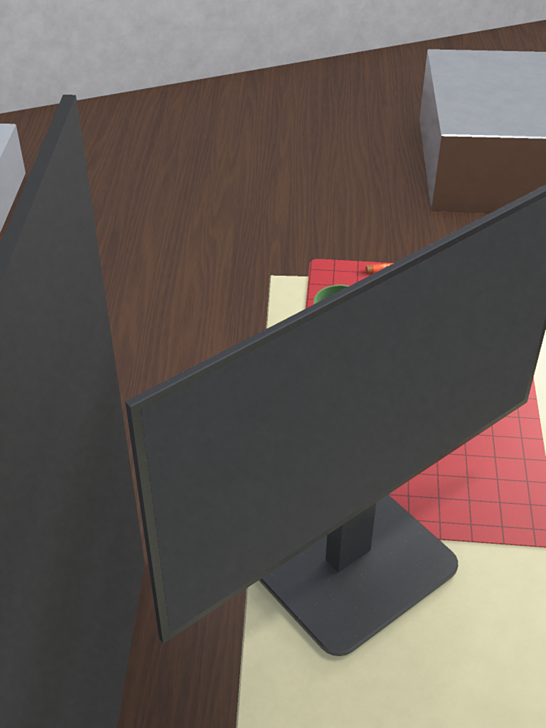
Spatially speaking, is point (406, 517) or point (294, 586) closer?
point (294, 586)

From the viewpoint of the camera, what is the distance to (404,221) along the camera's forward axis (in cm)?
332.7

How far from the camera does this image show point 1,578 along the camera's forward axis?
1185mm

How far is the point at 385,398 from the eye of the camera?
103.5 centimetres

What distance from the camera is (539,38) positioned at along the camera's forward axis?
4.377 meters

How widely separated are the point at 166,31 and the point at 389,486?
315.7 cm

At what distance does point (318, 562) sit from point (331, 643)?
0.115 metres

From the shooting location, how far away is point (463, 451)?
1.386 m

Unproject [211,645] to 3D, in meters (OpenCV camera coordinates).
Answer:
(-0.135, 0.618, 2.141)

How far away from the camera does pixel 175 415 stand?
0.822m

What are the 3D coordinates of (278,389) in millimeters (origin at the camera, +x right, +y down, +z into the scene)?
(5, 24, 898)

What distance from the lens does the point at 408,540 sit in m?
1.260

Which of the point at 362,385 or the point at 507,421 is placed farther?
the point at 507,421

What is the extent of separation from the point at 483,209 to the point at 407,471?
235.4 centimetres

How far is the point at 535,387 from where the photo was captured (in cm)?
148.6

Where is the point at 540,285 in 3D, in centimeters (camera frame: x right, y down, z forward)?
(30.8, -9.0, 112.0)

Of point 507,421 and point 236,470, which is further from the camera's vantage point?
point 507,421

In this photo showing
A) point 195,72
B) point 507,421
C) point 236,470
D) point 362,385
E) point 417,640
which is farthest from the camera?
point 195,72

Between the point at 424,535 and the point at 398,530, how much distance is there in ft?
0.110

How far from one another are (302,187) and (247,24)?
37.21 inches

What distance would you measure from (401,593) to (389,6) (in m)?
3.508

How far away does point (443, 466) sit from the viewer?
136.5cm

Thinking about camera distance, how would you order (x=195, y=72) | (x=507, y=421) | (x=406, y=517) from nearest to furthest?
(x=406, y=517), (x=507, y=421), (x=195, y=72)
